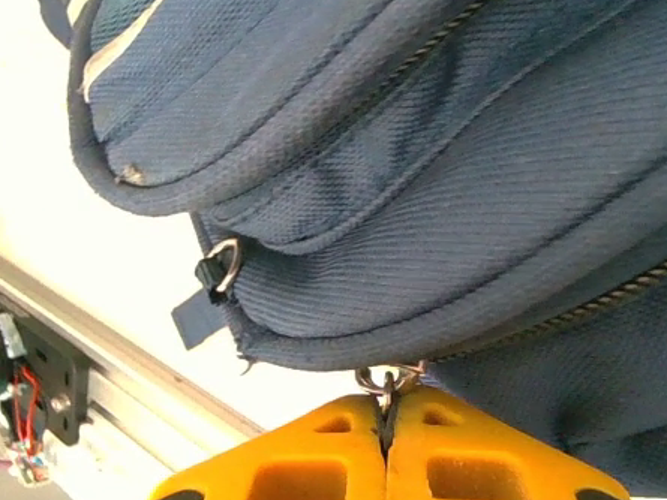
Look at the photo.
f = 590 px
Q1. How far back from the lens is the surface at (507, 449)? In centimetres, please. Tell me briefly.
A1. The camera sees the surface at (507, 449) at a depth of 7.2 cm.

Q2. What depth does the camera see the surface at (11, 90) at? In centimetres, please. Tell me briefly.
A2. From the viewpoint of this photo, the surface at (11, 90) is 43.4 cm away.

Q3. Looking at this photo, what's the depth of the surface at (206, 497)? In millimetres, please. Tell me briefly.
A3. In this image, the depth of the surface at (206, 497) is roughly 65 mm.

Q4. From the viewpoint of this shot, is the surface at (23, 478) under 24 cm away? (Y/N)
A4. N

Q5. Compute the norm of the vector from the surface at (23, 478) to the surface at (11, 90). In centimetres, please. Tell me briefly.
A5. distance from the surface at (23, 478) to the surface at (11, 90) is roughly 29.5 cm

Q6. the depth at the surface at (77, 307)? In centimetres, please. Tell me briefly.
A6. The z-distance from the camera to the surface at (77, 307) is 42.4 cm.

